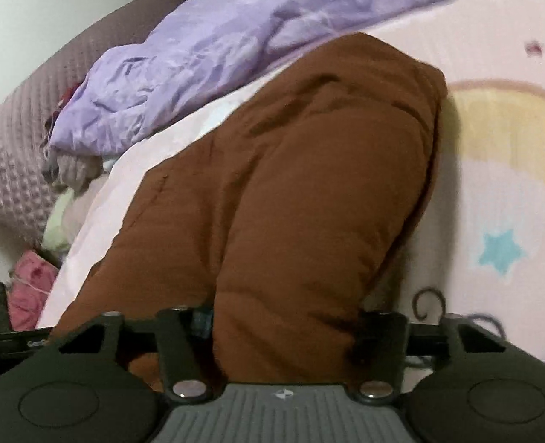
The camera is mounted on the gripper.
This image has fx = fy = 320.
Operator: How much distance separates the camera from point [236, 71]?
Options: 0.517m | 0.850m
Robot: 0.517m
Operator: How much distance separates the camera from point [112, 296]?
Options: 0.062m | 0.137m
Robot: 0.137m
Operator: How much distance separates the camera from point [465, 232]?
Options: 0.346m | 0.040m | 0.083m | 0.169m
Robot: 0.169m
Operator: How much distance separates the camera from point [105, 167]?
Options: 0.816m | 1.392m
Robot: 0.816m
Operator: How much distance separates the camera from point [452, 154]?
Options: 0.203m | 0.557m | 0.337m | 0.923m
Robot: 0.203m
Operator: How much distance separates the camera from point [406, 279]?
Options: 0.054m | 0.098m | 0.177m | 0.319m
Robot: 0.177m
